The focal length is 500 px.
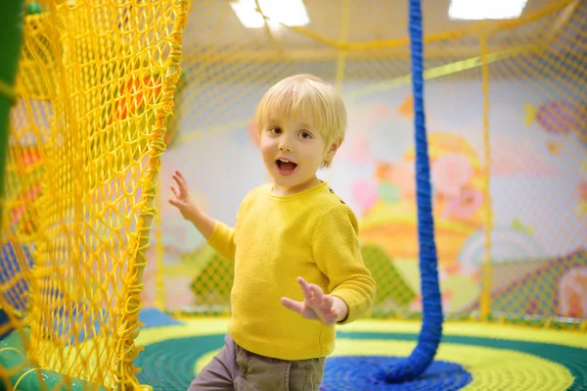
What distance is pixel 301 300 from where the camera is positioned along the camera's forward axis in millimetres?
737

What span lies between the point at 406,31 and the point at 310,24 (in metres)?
0.51

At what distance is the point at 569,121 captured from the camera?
2809 mm

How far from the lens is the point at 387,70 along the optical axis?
2.91 metres

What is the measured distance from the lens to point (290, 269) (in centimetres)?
74

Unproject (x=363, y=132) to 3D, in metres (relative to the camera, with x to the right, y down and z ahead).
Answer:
(0.42, -0.38, 3.04)

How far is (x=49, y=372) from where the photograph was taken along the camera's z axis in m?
0.75

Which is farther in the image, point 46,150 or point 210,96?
point 210,96

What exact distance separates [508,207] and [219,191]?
1664 millimetres

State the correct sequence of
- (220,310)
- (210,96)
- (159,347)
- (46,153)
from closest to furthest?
(46,153), (159,347), (220,310), (210,96)

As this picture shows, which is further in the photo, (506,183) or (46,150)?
(506,183)

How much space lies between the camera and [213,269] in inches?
110

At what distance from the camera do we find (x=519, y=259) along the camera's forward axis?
2.84 m

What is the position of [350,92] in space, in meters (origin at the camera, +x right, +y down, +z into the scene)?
(0.34, -0.61, 3.01)

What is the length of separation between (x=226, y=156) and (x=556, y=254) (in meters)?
1.95

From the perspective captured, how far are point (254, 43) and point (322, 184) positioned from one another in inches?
75.2

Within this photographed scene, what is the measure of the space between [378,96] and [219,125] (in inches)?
38.1

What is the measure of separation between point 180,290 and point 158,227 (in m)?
0.84

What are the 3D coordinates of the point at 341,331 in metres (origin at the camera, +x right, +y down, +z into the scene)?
(0.18, 0.49, 1.83)

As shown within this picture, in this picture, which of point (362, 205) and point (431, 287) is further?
point (362, 205)

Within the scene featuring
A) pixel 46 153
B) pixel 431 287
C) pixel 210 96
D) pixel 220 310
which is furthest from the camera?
pixel 210 96

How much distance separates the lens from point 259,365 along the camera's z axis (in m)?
0.74

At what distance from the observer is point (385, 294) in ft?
9.28
